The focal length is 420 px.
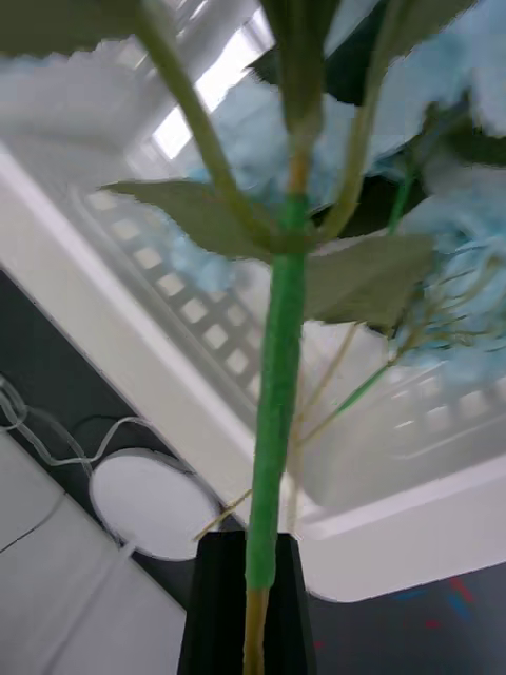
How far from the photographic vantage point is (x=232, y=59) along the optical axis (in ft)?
0.952

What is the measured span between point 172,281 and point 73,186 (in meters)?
0.092

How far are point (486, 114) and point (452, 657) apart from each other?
200.6cm

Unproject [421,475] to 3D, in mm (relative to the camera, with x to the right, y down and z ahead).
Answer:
(108, 88, 262)

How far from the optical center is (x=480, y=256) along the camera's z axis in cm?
28.8

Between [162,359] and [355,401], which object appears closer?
[162,359]

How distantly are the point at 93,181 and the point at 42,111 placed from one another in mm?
52

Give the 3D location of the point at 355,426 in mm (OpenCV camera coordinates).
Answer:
(90, 76, 353)

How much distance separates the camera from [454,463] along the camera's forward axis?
25.0cm

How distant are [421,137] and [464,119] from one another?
2.6 centimetres

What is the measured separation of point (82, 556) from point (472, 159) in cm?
184.0

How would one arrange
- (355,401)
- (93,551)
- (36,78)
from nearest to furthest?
1. (36,78)
2. (355,401)
3. (93,551)

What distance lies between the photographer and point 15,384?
4.958ft

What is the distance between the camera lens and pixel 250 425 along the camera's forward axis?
290 millimetres

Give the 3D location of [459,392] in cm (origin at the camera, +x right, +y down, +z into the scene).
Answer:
(15.2, 4.0, 30.0)

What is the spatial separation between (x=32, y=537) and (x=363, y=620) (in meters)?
1.320

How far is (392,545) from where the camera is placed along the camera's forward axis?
0.442 meters

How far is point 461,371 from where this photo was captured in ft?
1.022

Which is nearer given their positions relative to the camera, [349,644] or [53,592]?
[53,592]

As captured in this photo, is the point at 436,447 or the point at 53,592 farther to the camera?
the point at 53,592

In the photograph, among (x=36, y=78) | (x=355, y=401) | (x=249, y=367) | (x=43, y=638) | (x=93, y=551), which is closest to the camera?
(x=36, y=78)

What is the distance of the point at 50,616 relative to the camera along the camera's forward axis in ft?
4.733

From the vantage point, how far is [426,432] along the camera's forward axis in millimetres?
291
